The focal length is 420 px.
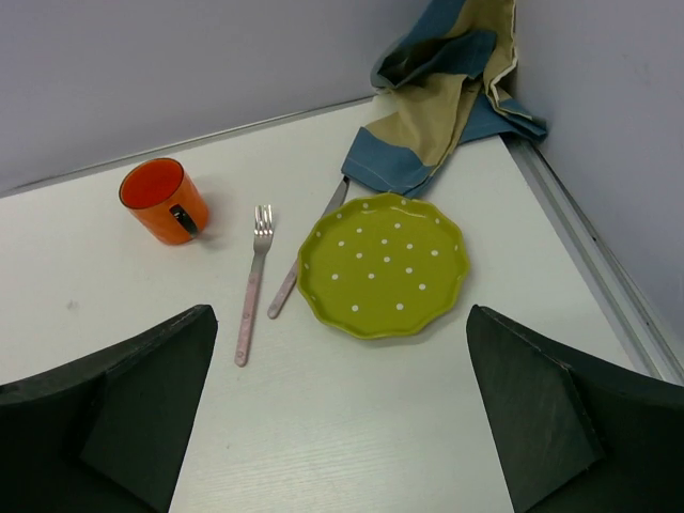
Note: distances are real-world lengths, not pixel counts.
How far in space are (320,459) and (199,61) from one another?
551 millimetres

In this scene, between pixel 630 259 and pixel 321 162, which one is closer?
pixel 630 259

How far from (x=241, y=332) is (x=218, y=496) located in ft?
0.531

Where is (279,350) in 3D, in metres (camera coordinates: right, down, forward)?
(-0.064, 0.104, 0.460)

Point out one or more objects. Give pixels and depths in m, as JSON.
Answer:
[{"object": "slim utensil", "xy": [286, 289], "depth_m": 0.498}, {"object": "green plate", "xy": [383, 267], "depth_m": 0.485}, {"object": "fork", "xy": [252, 291], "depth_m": 0.504}, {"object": "orange mug", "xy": [162, 201], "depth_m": 0.505}, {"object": "crumpled blue-and-tan cloth", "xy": [449, 86], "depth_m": 0.599}]

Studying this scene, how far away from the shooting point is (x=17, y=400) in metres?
0.066

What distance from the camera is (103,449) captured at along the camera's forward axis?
82 mm

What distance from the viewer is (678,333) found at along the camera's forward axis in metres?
0.399

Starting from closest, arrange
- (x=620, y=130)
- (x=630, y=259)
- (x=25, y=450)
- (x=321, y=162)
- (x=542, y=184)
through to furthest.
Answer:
(x=25, y=450)
(x=620, y=130)
(x=630, y=259)
(x=542, y=184)
(x=321, y=162)

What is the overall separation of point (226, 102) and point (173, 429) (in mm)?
643

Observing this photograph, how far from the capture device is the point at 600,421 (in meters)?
0.071

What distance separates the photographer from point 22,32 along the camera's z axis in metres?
0.539

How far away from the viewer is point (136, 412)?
0.309ft

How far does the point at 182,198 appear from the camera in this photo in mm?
521

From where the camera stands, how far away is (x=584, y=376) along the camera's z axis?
8.1cm

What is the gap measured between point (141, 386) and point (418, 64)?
62.1 cm

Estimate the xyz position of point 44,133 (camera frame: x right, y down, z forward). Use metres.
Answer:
(-0.467, -0.194, 0.661)

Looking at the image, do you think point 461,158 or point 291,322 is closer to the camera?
point 291,322
